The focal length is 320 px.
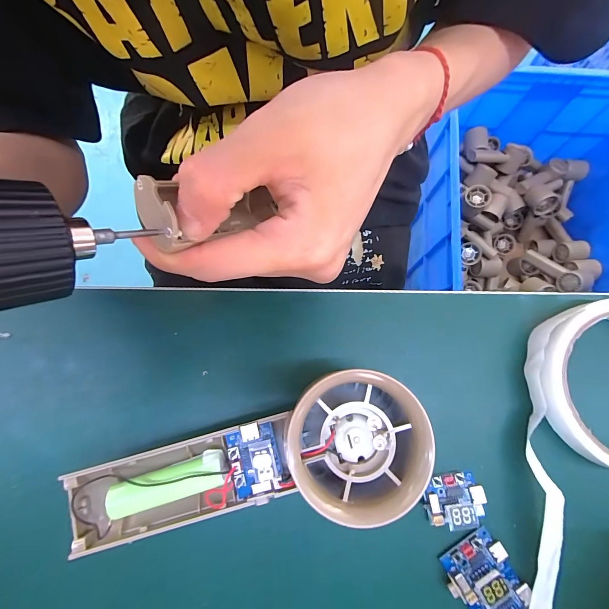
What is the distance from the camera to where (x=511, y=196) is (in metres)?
0.81

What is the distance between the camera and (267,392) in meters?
0.19

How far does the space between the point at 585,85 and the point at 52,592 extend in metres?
1.04

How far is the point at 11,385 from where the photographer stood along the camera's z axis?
0.18 meters

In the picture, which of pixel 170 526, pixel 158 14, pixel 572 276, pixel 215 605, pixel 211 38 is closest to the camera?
pixel 170 526

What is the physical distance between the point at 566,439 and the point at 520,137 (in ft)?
2.95

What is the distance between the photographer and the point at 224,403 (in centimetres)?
19.5

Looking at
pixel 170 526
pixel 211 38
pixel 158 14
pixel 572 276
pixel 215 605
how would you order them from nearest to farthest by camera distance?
pixel 170 526 → pixel 215 605 → pixel 158 14 → pixel 211 38 → pixel 572 276

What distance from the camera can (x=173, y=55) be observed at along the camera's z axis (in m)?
0.21

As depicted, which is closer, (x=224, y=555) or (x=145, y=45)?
(x=224, y=555)

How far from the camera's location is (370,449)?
5.47 inches

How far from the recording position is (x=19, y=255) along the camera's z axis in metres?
0.08

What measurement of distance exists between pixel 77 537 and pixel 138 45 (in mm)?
270

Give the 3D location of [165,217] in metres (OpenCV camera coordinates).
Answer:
(-0.054, -0.033, 0.125)

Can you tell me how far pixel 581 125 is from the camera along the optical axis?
0.76m

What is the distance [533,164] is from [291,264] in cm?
101.5

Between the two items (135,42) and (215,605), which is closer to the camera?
(215,605)

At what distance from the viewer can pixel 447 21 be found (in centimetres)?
20.3

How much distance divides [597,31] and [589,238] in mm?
817

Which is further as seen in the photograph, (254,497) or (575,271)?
(575,271)

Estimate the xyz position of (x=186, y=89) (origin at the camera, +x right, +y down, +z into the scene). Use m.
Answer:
(-0.086, -0.157, 0.236)

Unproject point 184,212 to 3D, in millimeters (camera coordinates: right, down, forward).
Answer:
(-46, -35, 124)

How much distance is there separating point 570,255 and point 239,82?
91.2 cm
